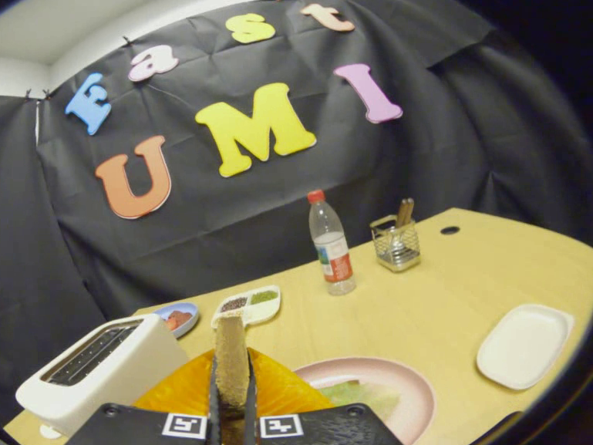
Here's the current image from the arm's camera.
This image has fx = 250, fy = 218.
The table at (421, 311) sits 331 millimetres from the camera.
Seen from the camera, the white toaster at (104, 370) lies at a depth of 108 millimetres.
The depth of the spot at (114, 308) is 739 millimetres.
